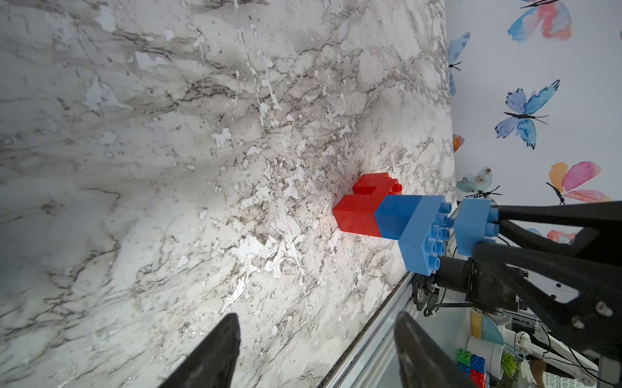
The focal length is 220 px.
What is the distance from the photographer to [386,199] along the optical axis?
228 millimetres

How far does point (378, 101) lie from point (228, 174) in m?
0.26

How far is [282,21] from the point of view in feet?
0.69

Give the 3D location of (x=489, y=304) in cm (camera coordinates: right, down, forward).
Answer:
(29.6, 16.7, 36.4)

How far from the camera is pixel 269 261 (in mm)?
208

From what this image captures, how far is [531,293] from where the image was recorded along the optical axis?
12.7 centimetres

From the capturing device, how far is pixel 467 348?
0.72 meters

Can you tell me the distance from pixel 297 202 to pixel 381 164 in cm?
17.9

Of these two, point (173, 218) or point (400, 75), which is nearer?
point (173, 218)

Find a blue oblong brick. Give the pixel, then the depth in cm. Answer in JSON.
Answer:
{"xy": [420, 235], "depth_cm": 16.6}

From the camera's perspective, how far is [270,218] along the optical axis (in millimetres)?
207

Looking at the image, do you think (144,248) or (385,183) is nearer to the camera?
(144,248)

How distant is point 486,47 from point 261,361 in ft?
2.67

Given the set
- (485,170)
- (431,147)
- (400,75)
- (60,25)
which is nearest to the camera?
(60,25)

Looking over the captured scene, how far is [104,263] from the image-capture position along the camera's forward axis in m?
0.13

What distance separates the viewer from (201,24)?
161 mm

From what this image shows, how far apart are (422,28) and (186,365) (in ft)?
1.91

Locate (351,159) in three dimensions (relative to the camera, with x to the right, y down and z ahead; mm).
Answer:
(52, -48, 292)
